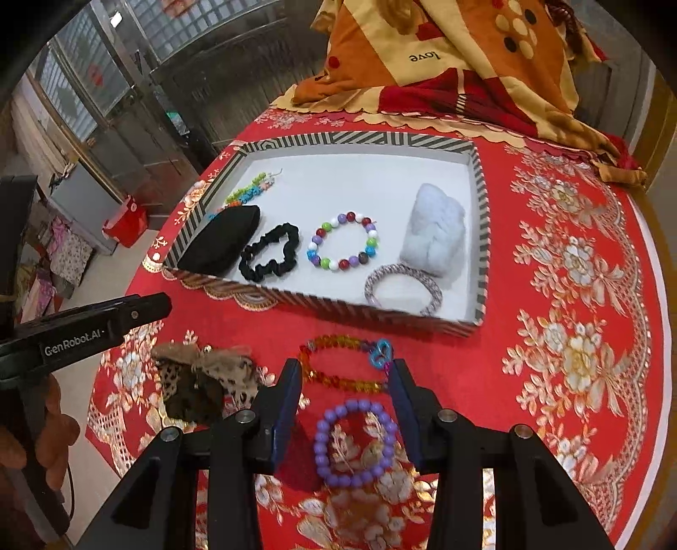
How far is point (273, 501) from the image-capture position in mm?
164

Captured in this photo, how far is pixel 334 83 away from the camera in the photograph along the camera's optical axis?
38.3 cm

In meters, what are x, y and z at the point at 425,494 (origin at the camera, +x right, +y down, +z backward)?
(0.063, 0.145, -0.148)

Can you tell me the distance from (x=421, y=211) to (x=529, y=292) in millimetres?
126

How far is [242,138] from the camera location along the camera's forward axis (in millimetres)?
398

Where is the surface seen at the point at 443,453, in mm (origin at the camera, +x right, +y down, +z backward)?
(31, 46, -64)

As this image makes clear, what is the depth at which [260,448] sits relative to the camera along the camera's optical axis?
0.067m

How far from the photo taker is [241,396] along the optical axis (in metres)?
0.196

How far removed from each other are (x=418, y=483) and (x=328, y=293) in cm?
17.5

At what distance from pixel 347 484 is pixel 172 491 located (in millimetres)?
149

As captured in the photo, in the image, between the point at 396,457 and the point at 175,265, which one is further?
the point at 175,265

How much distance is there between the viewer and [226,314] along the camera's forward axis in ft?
0.812

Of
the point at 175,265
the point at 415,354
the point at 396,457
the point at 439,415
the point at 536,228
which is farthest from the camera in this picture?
the point at 175,265

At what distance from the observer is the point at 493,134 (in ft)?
0.955

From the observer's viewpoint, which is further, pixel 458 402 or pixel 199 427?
pixel 199 427

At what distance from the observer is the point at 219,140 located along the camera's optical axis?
0.914m

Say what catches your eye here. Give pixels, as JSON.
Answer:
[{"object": "silvery ring band", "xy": [402, 290]}]

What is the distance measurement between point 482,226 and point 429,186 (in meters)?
0.059
